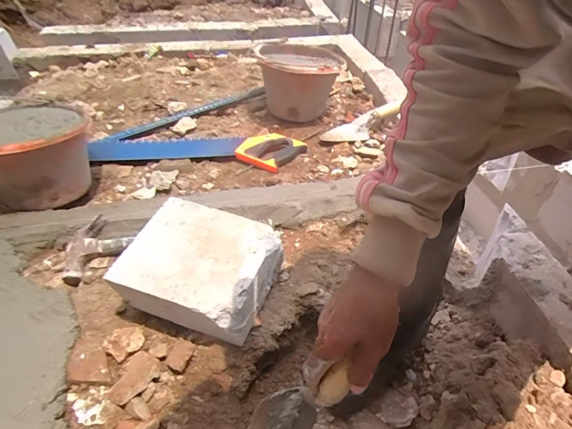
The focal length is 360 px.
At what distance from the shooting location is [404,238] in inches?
12.55

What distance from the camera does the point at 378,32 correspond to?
1.735 metres

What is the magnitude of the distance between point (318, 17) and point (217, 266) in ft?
5.871

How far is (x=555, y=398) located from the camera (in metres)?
0.473

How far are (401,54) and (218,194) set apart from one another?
1.461 meters

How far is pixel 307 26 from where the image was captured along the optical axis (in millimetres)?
1811

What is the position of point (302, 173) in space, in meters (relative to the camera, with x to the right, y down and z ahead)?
(0.043, -0.101, 0.873)

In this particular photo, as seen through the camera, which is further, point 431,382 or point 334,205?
point 334,205

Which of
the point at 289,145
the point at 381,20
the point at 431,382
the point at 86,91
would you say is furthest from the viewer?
the point at 381,20

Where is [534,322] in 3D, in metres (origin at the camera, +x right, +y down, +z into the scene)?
(0.406, 0.176, 0.544)

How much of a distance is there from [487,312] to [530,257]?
0.142 m

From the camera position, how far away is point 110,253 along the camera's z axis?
2.247ft

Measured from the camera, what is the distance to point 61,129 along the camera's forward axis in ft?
2.448

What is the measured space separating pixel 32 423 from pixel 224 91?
96.8cm

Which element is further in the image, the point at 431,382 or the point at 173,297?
the point at 431,382

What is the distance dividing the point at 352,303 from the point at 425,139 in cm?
16.8

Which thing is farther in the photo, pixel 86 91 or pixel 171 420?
pixel 86 91

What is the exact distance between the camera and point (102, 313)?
61.8 cm

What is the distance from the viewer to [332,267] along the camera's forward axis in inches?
27.11

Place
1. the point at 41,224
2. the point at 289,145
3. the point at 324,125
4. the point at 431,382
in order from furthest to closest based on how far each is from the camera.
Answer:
the point at 324,125 > the point at 289,145 > the point at 41,224 > the point at 431,382

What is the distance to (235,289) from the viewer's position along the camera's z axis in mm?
503

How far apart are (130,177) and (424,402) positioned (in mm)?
809

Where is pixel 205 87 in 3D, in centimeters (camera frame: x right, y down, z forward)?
(-25.7, -41.5, 119.5)
